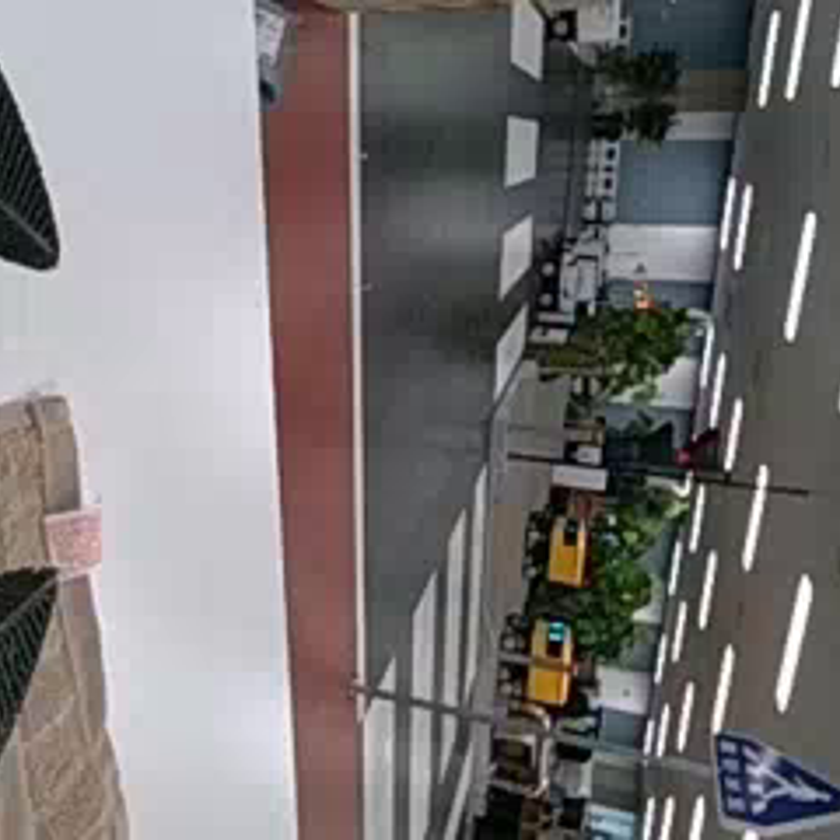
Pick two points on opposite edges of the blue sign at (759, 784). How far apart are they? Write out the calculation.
Physical size ≈ 43.0 cm
Endpoints: (719, 784), (834, 784)
Size in pixels = 834 - 719 = 115 px
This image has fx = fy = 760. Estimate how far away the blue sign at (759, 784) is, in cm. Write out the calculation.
Distance = focal length × physical size / size in pixels = 760 × 43.0 / 115 = 284.2 cm
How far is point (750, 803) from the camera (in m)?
2.802
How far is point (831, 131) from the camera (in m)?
6.992
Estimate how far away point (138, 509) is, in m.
0.340
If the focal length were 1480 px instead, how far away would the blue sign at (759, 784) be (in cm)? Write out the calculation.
Distance = focal length × physical size / size in pixels = 1480 × 43.0 / 115 = 553.4 cm
